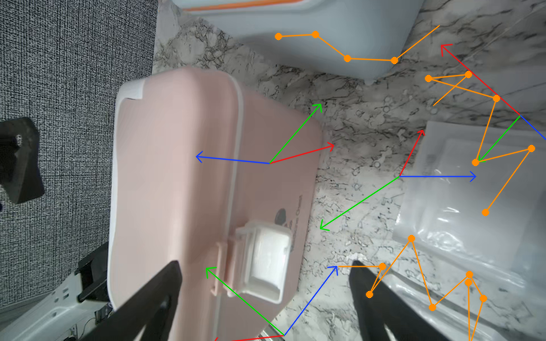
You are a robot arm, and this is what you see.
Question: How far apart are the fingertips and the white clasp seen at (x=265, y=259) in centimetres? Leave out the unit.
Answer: 2.1

